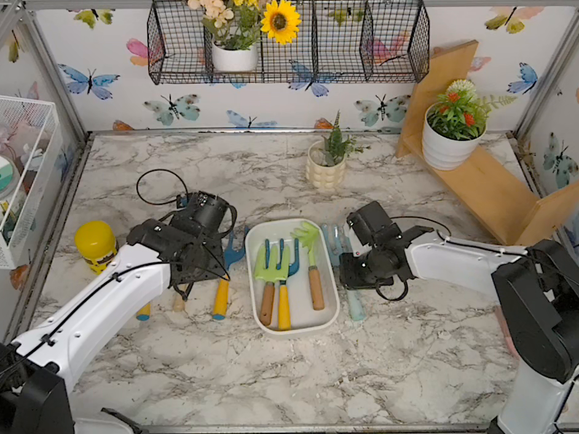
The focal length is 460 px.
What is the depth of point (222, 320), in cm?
90.9
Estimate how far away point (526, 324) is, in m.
0.499
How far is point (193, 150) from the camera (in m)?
1.203
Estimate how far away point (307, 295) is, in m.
0.940
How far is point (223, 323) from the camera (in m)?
0.905
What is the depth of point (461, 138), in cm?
95.0
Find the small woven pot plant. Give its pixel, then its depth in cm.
(326, 159), 104.4 cm
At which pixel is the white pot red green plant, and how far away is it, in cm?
(452, 131), 96.7 cm
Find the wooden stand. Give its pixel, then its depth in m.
(492, 189), 1.033 m
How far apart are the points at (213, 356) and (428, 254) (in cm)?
45.9
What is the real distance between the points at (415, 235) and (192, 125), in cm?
74.2
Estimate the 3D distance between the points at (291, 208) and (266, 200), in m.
0.063
